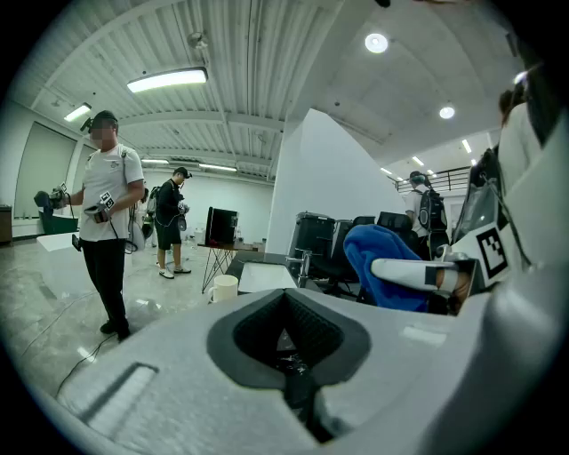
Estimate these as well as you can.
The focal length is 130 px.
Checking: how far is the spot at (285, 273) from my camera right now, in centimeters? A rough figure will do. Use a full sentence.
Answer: The spot at (285, 273) has a depth from the camera of 89cm.
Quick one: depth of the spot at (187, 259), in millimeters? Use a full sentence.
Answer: Relative to the camera, the spot at (187, 259) sits at a depth of 2724mm.
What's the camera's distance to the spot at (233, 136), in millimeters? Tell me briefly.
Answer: The spot at (233, 136) lies at roughly 2695mm from the camera.
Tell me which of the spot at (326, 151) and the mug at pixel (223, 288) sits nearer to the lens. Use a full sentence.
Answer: Between the spot at (326, 151) and the mug at pixel (223, 288), the one closer to the camera is the mug at pixel (223, 288).
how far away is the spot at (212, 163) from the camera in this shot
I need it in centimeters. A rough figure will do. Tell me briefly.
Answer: Measured from the camera, the spot at (212, 163) is 420cm away.
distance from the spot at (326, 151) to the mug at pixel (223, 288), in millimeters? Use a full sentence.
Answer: The distance of the spot at (326, 151) from the mug at pixel (223, 288) is about 3119mm.
